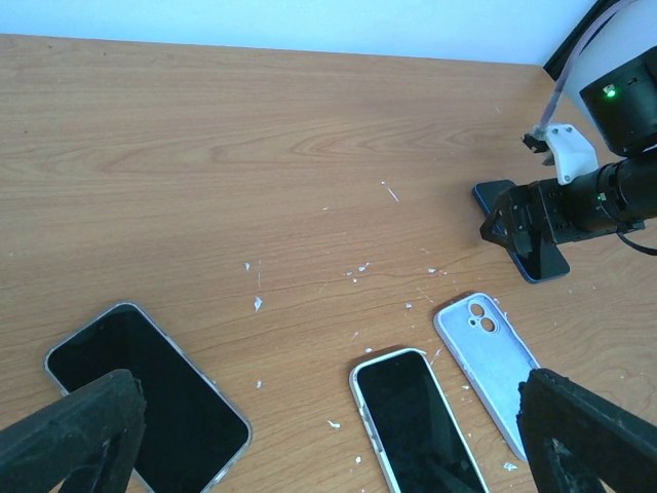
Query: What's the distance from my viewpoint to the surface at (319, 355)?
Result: Around 351 mm.
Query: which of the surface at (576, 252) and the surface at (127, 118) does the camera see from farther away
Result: The surface at (576, 252).
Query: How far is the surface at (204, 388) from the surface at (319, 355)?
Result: Around 100 mm.
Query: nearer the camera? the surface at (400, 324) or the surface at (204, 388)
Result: The surface at (204, 388).
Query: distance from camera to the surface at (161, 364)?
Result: Around 302 mm.
